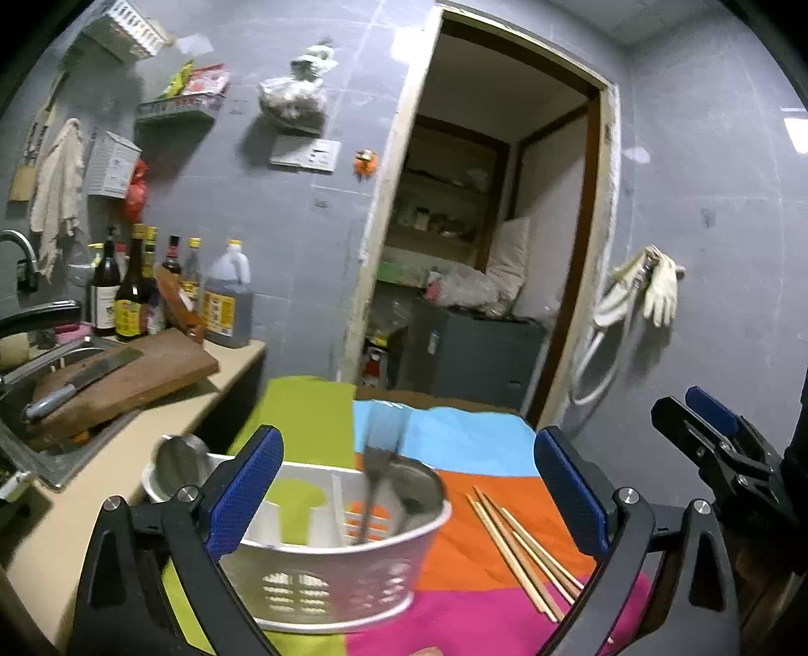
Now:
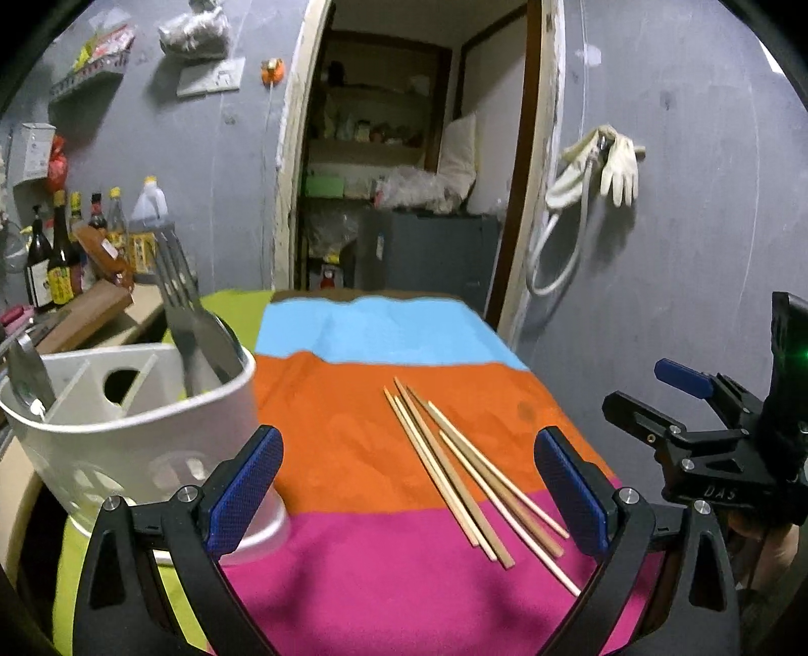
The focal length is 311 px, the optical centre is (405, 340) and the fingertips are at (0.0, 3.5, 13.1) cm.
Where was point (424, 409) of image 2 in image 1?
[499, 513]
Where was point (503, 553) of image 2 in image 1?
[561, 616]
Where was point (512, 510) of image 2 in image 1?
[567, 589]
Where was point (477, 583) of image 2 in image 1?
[542, 638]
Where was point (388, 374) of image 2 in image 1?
[468, 482]
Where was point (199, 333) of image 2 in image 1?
[393, 471]
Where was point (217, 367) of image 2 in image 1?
[408, 498]
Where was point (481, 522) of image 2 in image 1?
[546, 596]
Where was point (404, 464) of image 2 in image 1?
[488, 554]
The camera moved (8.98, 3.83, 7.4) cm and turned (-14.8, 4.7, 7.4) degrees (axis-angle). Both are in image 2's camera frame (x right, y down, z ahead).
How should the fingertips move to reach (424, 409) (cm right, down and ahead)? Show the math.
In image 1: (499, 513)
Lens distortion: too large to triangulate
Depth by eye: about 30.9 cm
Right of the camera = (x - centre x) * depth / focal length = (424 - 405) * 30.9 / 311 = 1.9 cm
Down from the camera = (y - centre y) * depth / focal length = (409 - 340) * 30.9 / 311 = 6.9 cm
Offset = (right, down, depth) - fingertips = (1.9, 6.9, 30.9) - (0.0, 3.5, 13.1) = (1.9, 3.4, 17.8) cm
Between the fingers? no
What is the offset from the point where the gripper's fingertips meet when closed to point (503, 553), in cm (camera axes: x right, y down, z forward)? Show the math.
In image 1: (561, 616)
Lens distortion: too large to triangulate
Depth by eye: about 16.7 cm
Right of the camera: about 6.6 cm
Down from the camera: about 14.5 cm
Offset = (right, down, depth) - fingertips = (6.6, 14.5, 16.7) - (0.0, 3.5, 13.1) = (6.6, 11.0, 3.6) cm
Between the fingers? no
